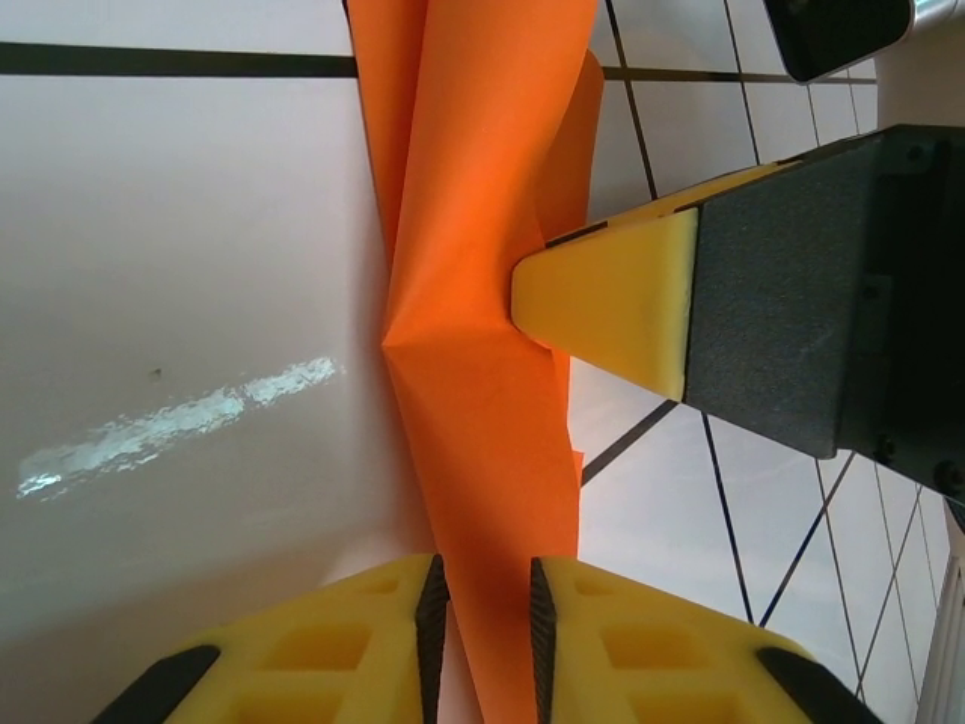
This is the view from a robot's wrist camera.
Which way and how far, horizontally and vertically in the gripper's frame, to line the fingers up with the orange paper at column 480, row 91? 2 mm to the left; 69 mm up
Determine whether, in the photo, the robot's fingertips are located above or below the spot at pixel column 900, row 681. above
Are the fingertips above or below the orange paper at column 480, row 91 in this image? below
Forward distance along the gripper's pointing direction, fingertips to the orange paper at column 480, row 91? approximately 49 mm
